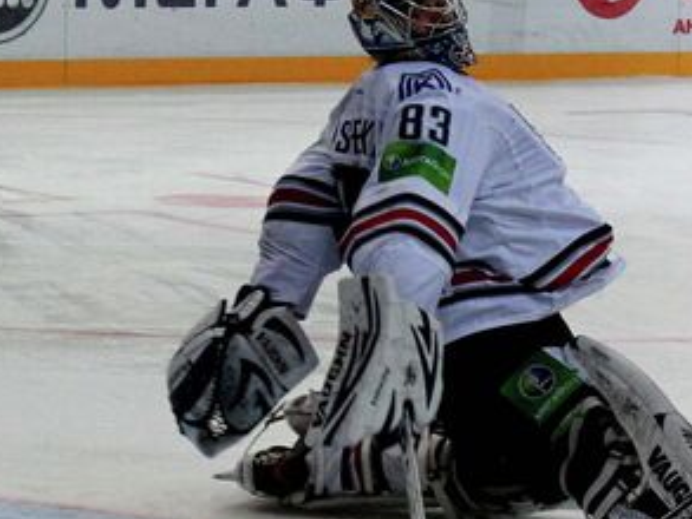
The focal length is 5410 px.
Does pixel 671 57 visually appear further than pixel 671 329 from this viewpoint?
Yes

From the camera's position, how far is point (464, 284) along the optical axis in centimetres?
819

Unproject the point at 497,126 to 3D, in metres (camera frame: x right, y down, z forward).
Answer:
(0.22, -0.20, 8.01)

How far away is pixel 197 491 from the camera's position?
923 cm

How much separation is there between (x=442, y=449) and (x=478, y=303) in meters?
0.56

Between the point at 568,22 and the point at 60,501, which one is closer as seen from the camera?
the point at 60,501

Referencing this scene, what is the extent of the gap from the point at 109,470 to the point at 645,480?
1.85m

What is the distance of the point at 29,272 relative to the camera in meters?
13.9

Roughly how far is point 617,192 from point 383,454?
364 inches

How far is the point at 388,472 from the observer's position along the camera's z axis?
8.79 m

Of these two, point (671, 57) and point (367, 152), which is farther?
point (671, 57)

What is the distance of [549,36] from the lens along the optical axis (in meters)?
26.4

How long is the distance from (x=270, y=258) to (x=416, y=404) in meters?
1.32

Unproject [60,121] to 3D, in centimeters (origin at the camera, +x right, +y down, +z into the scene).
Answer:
(-111, -54, 2115)

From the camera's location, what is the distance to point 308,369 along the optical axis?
28.3 ft

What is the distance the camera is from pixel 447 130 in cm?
779

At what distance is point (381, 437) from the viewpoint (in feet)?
28.0

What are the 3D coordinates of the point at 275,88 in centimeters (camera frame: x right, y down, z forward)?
(-32, -78, 2459)

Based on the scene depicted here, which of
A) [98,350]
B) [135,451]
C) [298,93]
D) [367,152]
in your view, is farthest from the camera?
[298,93]

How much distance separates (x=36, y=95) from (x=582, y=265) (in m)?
14.8

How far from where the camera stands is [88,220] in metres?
15.9

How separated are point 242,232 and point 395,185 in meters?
8.00

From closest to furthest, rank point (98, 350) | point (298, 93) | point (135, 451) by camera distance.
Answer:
point (135, 451) → point (98, 350) → point (298, 93)
